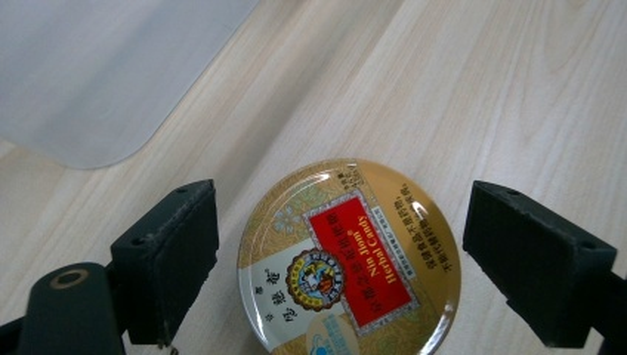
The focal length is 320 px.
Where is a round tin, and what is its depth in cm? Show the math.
Location: (349, 272)
Edge pixels: (238, 257), (457, 257)
Span in the image = 457 - 238 = 219 px
Real span ≈ 6.9 cm
Depth = focal length · real span / span in the image = 320 · 6.9 / 219 = 10.1 cm
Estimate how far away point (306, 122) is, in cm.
14.1
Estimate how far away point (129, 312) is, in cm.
6.4
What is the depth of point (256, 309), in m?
0.095
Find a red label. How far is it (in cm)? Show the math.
Location: (374, 292)
Edge pixels: (335, 207), (385, 314)
Span in the image = √((385 - 335)² + (314 - 207)²) = 118 px
Real span ≈ 3.6 cm
Depth = focal length · real span / span in the image = 320 · 3.6 / 118 = 9.8 cm
